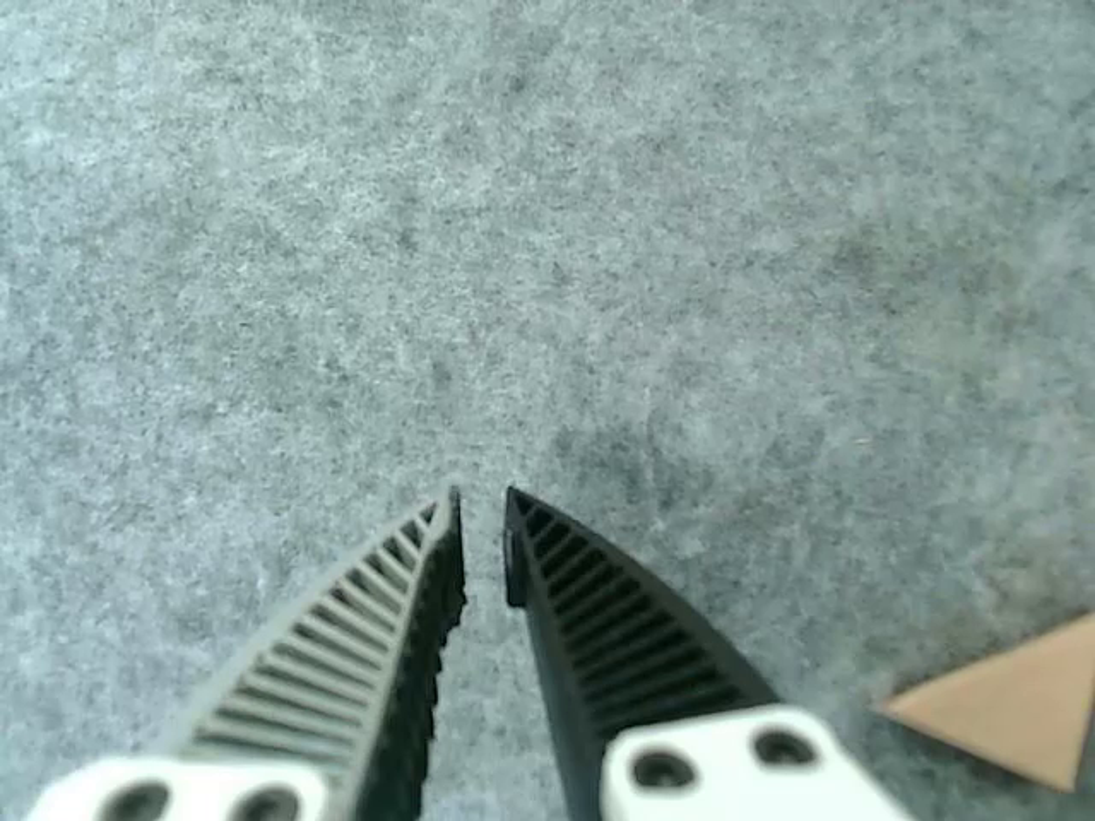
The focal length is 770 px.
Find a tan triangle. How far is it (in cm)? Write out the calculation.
Position in the image: (1010, 702)
Opposite edges: (986, 658), (1038, 783)
Size in pixels = sqrt((1038 - 986)^2 + (783 - 658)^2) = 135 px
Actual size: about 2.3 cm
Distance from the camera = focal length * actual size / size in pixels = 770 * 2.3 / 135 = 13.1 cm
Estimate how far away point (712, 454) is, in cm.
15.6
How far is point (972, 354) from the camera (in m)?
0.16
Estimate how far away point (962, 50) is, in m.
0.17
